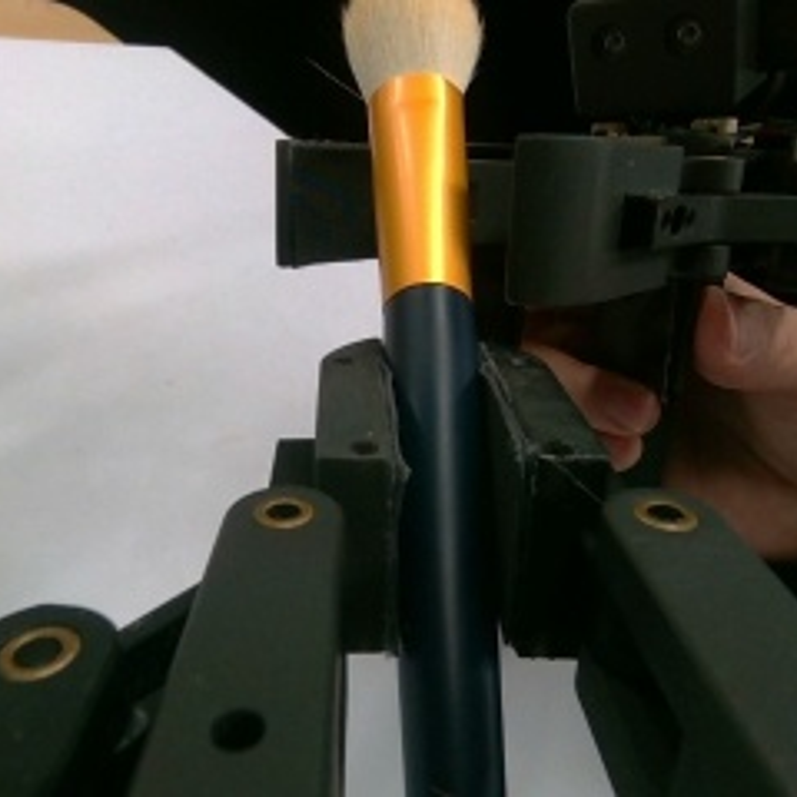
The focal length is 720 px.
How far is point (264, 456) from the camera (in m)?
0.28
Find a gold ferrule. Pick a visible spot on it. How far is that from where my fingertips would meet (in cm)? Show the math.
Where the fingertips would meet: pixel (419, 411), depth ≈ 11.2 cm
Gold ferrule: pixel (416, 104), depth ≈ 10.9 cm
Forward = object depth - fingertip depth = 10.9 - 11.2 = -0.3 cm
Right of the fingertips ≈ 0.0 cm
Down from the fingertips ≈ -4.7 cm
Straight-line distance = √(forward² + right² + down²) = √((-0.3)² + 0.0² + (-4.7)²) = 4.7 cm
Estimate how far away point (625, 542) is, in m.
0.07
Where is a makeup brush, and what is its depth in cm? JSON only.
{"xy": [410, 38], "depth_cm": 11.1}
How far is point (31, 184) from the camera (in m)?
0.34
